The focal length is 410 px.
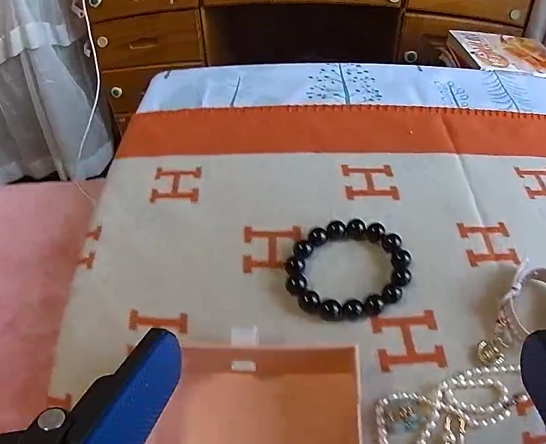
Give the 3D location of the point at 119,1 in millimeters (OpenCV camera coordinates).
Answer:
(-414, -547, 887)

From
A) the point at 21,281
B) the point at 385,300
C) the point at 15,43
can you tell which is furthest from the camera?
the point at 15,43

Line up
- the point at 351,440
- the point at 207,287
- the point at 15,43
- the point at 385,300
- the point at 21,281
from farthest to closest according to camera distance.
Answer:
the point at 15,43, the point at 21,281, the point at 207,287, the point at 385,300, the point at 351,440

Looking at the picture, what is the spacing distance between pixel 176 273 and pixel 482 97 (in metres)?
0.393

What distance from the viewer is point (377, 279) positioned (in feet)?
0.953

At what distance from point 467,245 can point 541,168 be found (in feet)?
0.470

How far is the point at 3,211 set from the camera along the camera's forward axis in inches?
21.77

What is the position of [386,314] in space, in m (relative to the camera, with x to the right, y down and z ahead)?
(0.077, 0.064, 0.272)

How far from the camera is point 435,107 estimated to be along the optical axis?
1.376ft

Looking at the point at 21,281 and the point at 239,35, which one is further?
the point at 239,35

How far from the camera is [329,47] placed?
1092 millimetres

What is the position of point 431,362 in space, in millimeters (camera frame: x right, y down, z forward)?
(102, 94, 246)

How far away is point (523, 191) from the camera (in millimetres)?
330

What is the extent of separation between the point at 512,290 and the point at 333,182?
0.176 meters

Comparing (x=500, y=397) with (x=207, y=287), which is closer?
(x=500, y=397)

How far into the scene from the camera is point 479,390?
22.8cm

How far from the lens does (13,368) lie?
396 millimetres

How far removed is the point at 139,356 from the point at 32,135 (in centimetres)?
129.5

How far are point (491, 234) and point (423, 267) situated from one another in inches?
2.82

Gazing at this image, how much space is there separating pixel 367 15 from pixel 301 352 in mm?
970

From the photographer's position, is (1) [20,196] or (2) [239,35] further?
(2) [239,35]

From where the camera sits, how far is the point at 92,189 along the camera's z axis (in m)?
0.569

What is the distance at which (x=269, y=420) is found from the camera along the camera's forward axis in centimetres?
23.2
